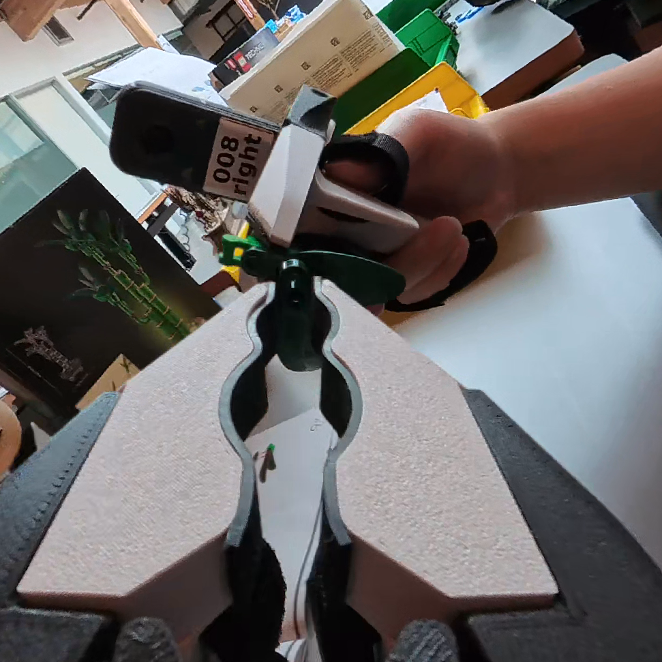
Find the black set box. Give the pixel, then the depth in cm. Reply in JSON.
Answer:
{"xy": [71, 290], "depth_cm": 48.5}

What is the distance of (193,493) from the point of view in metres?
0.07

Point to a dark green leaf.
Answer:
[347, 273]

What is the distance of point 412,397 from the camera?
9.5 cm

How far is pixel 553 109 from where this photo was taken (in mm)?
282

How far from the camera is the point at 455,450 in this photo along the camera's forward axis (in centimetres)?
8.5

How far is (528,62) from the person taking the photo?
0.73 m

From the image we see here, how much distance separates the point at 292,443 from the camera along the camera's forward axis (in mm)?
446

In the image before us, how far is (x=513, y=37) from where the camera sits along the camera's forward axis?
853 mm

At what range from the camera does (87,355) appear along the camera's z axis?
0.48 m
